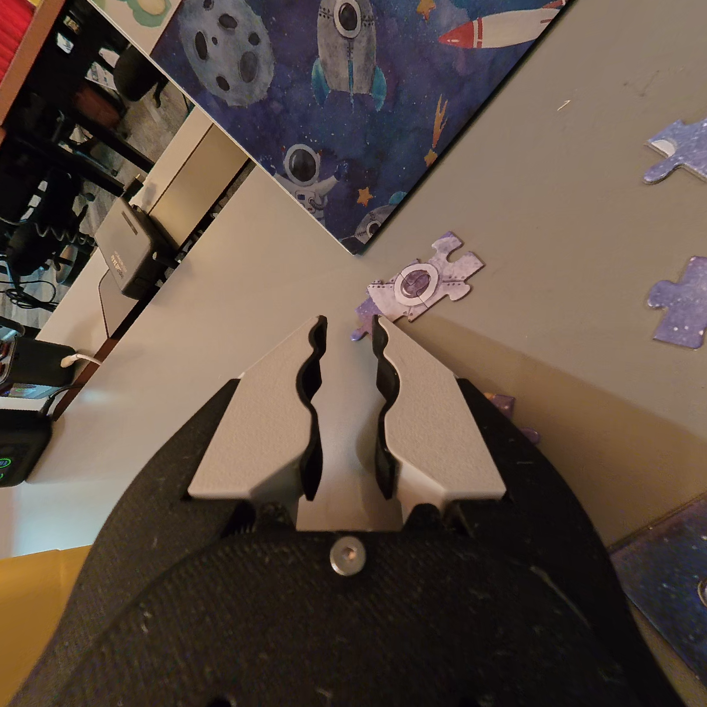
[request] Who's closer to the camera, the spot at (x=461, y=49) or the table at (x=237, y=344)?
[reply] spot at (x=461, y=49)
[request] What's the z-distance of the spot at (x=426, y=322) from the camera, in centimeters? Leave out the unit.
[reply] 14
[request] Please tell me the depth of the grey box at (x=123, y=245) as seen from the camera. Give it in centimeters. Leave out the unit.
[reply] 29
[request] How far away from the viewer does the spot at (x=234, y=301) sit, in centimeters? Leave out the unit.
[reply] 22
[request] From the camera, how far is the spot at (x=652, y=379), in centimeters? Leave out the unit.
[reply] 10
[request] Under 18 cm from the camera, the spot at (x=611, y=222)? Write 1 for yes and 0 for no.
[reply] 1
